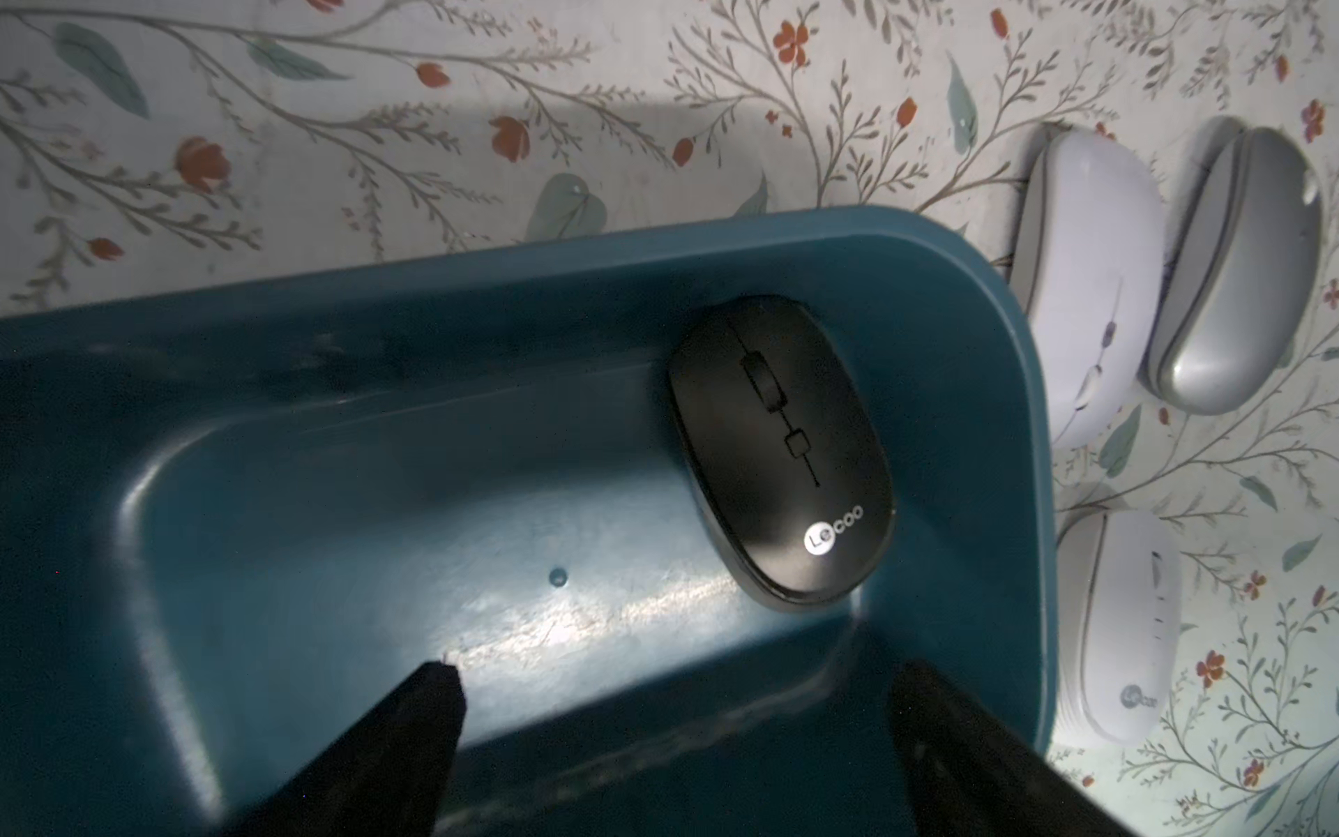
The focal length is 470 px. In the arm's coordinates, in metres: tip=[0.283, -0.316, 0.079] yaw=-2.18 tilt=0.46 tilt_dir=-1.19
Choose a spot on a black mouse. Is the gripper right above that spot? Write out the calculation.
Black mouse: pixel (783, 446)
Spot straight below the gripper: (618, 566)
Offset right in the picture ≈ 0.044 m
Offset up in the picture ≈ 0.039 m
Picture right, in the arm's axes = (cos(yaw), sin(yaw)) = (cos(-2.18), sin(-2.18)) = (-0.572, -0.820)
Picture up, in the arm's axes = (-sin(yaw), cos(yaw)) = (0.820, -0.572)
Move = offset right × picture right + offset up × picture up = 0.044 × (-0.572, -0.820) + 0.039 × (0.820, -0.572) = (0.007, -0.058) m
Target = tip + move = (0.283, -0.316) + (0.007, -0.058) = (0.290, -0.374) m
Distance to move = √(0.007² + (-0.058)²) = 0.058 m
Lined up (within 0.02 m)? 0.058 ≥ 0.02, so no
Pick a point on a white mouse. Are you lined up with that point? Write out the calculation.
White mouse: pixel (1085, 280)
Spot straight below the gripper: (618, 566)
Offset right in the picture ≈ 0.157 m
Offset up in the picture ≈ 0.088 m
Picture right, in the arm's axes = (cos(yaw), sin(yaw)) = (cos(-2.18), sin(-2.18)) = (-0.572, -0.820)
Picture up, in the arm's axes = (-sin(yaw), cos(yaw)) = (0.820, -0.572)
Move = offset right × picture right + offset up × picture up = 0.157 × (-0.572, -0.820) + 0.088 × (0.820, -0.572) = (-0.018, -0.179) m
Target = tip + move = (0.283, -0.316) + (-0.018, -0.179) = (0.265, -0.495) m
Distance to move = √((-0.018)² + (-0.179)²) = 0.180 m
Lined up (within 0.02 m)? 0.180 ≥ 0.02, so no
